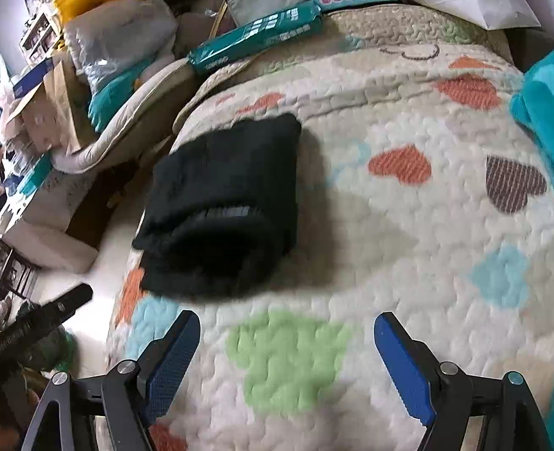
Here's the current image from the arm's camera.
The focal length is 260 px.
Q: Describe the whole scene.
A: A pale cover with scattered coloured patches fills most of the view, and a folded dark cloth rests on it. Teal items sit near the top and right edges, and assorted clutter is visible on the left. Black gripper parts show along the bottom.
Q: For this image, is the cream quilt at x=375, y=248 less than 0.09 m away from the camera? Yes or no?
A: No.
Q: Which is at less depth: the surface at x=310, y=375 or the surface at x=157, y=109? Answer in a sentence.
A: Comparing the surface at x=310, y=375 and the surface at x=157, y=109, the smaller distance from the camera belongs to the surface at x=310, y=375.
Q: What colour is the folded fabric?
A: The folded fabric is black.
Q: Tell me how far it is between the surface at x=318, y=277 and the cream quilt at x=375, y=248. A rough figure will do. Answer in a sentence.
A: Measured point to point, the surface at x=318, y=277 and the cream quilt at x=375, y=248 are 0.05 m apart.
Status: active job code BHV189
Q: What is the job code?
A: BHV189
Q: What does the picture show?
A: A folded piece of dark fabric lies on a patterned cover, with black gripper fingers reaching in from the bottom of the view.
